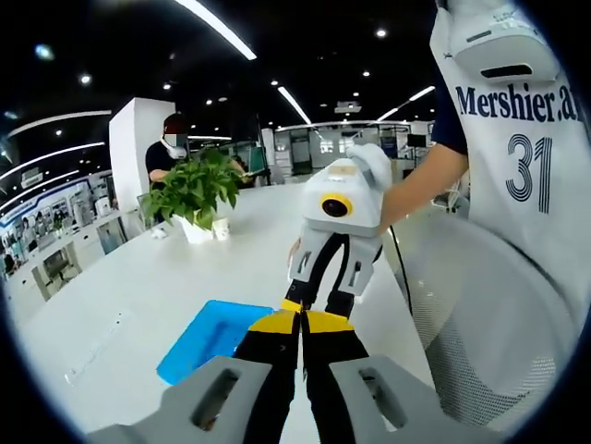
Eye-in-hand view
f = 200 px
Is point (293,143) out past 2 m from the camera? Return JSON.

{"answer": true}

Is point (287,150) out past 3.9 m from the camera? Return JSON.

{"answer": true}

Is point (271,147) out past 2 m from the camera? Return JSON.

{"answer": true}

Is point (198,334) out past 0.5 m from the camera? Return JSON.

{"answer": false}

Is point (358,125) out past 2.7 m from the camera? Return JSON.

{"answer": true}

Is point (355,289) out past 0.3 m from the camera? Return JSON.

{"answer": false}

